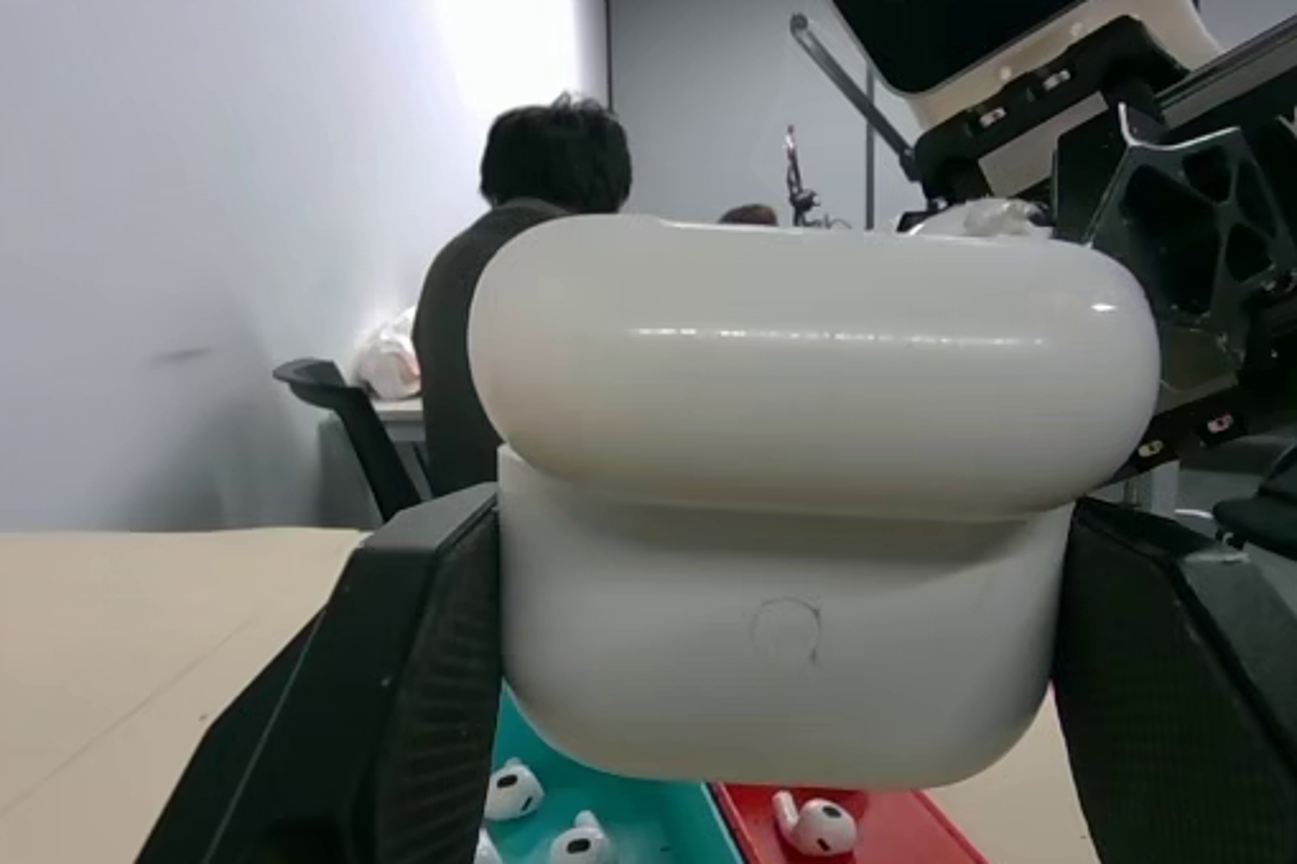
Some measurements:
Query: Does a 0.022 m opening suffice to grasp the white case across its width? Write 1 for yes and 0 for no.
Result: 0
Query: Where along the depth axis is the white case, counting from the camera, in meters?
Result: Approximately 0.084 m
